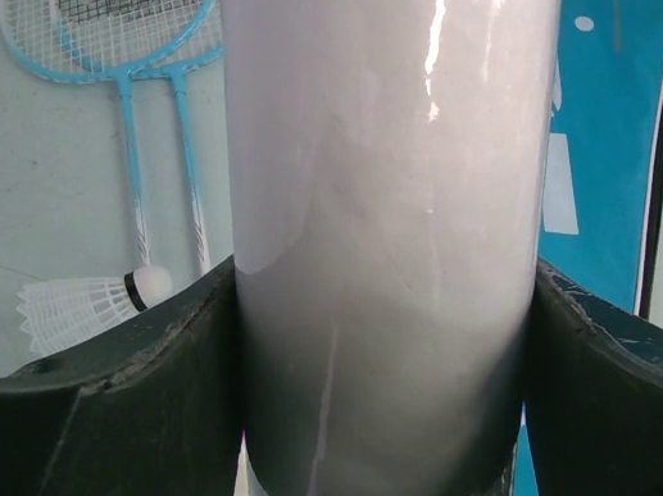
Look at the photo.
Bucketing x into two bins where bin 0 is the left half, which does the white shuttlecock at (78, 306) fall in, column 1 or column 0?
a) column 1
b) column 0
b) column 0

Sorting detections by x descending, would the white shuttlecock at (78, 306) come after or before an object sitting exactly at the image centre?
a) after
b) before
a) after

